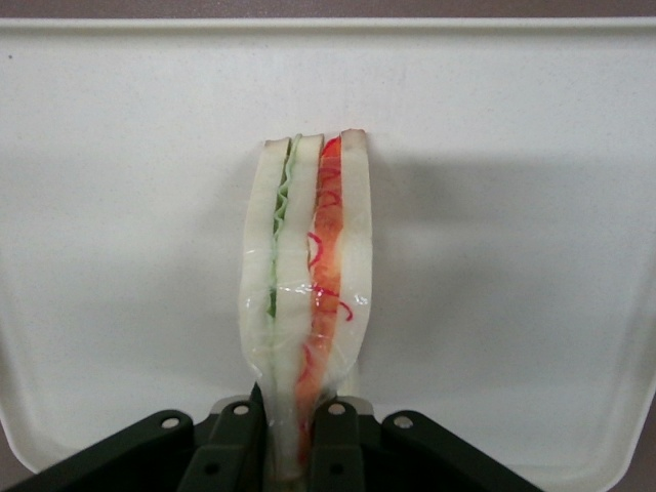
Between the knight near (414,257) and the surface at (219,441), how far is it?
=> Not in the image
Quick one: depth of the sandwich?
=> 13.0 cm
Locate the tray and estimate the distance from the camera (cm).
=> (513,205), 19.3 cm
